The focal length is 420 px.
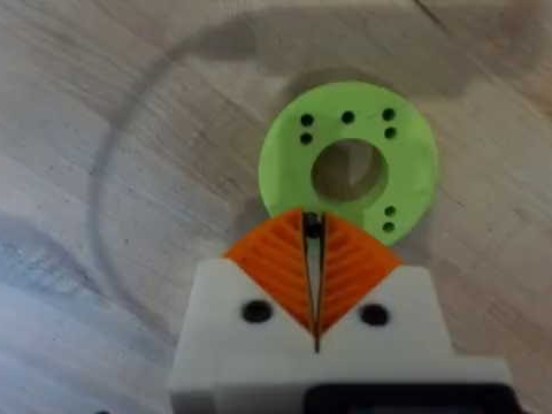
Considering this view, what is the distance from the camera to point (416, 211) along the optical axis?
20.5cm

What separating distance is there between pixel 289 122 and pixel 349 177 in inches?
1.78

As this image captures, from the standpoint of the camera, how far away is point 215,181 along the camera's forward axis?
0.224m

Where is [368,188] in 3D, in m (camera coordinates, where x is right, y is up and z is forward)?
(0.047, 0.010, 0.212)

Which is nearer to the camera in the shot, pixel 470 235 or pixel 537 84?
pixel 537 84

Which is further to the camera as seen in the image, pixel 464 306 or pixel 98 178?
pixel 464 306

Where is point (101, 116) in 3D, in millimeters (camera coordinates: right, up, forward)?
(-85, 45, 213)

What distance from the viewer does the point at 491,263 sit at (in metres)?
0.238

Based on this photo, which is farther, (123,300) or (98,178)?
(123,300)

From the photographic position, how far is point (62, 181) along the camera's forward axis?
225mm

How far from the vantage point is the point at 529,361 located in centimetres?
26.1

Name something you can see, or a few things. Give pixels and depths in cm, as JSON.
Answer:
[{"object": "green disc", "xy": [395, 150], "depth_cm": 19.9}]

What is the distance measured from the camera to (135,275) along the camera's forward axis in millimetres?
243

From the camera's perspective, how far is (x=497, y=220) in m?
0.228

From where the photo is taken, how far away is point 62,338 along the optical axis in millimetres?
258

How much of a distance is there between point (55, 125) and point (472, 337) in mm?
264

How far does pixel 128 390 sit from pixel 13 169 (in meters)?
0.148

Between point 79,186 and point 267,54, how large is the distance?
118 mm
